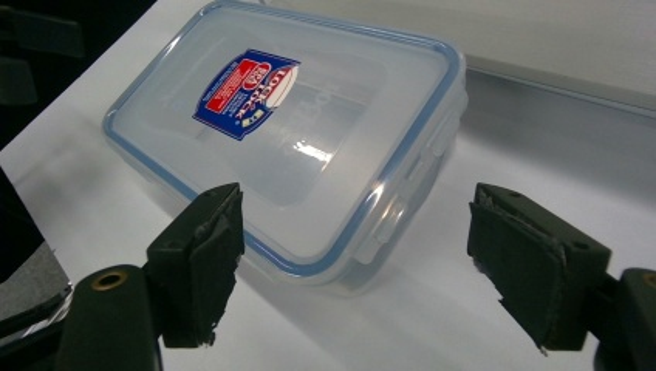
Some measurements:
Prompt: Any idea how far the surface at (x=570, y=308) is from the surface at (x=23, y=204)?
a) 16.2 inches
b) 4.9 inches
c) 8.9 inches
Response: a

Prompt: For this image, determine the depth of the surface at (x=170, y=190).
a) 6.6 inches
b) 13.1 inches
Response: a

Prompt: Does the gap between the lens and the surface at (x=23, y=204) exceed 6 inches?
a) No
b) Yes
Response: b

Prompt: Estimate the real-world distance between the surface at (x=170, y=190) and the surface at (x=461, y=313).
a) 3.7 inches
b) 6.1 inches
Response: b

Prompt: Quick sanity check: the surface at (x=570, y=308) more than 1.5 inches out from the camera?
a) No
b) Yes
Response: b

Prompt: Depth estimate for the surface at (x=461, y=313), please.
a) 11.2 inches
b) 3.6 inches
c) 6.4 inches
Response: c

Prompt: Which is the more distant of the surface at (x=615, y=350) and the surface at (x=420, y=283)?
a) the surface at (x=420, y=283)
b) the surface at (x=615, y=350)
Response: a

Prompt: How far away from the viewer does the surface at (x=587, y=314) sit?
a) 1.9 inches
b) 2.7 inches
Response: b

